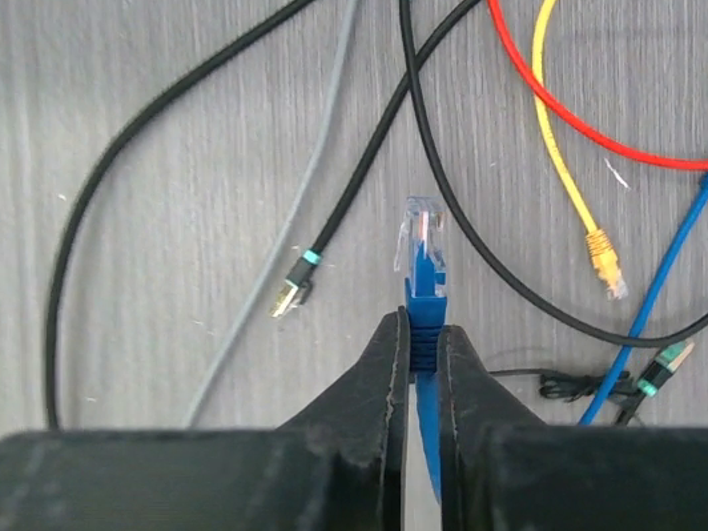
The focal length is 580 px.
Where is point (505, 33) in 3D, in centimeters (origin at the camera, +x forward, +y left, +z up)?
(32.1, -8.7, 13.3)

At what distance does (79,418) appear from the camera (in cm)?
35.3

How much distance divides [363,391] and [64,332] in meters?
0.305

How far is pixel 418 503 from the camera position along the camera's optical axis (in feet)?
1.159

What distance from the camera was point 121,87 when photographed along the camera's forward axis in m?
0.345

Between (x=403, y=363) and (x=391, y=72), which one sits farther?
(x=391, y=72)

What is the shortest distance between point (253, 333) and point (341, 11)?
19.6 cm

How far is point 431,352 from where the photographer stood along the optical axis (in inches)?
4.93

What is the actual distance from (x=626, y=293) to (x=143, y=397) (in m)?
0.293

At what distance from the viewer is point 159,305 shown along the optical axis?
1.149 ft

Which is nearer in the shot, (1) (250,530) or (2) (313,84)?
(1) (250,530)

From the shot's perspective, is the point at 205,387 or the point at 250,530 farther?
the point at 205,387

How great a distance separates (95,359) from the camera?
1.154 ft

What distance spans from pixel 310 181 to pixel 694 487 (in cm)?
32.6

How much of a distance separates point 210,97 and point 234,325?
0.132m

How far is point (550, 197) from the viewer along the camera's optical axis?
0.345 meters

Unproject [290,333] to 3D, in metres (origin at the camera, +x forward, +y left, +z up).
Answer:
(0.350, 0.036, -0.040)

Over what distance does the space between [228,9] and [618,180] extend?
0.255m

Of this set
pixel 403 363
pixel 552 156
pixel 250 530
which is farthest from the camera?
pixel 552 156

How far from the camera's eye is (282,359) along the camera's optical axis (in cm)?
35.1

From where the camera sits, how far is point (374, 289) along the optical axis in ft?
1.143

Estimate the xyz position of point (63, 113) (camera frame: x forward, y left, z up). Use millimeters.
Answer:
(346, 160, 85)

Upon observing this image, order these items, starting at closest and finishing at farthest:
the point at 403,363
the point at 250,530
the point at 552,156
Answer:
the point at 250,530
the point at 403,363
the point at 552,156
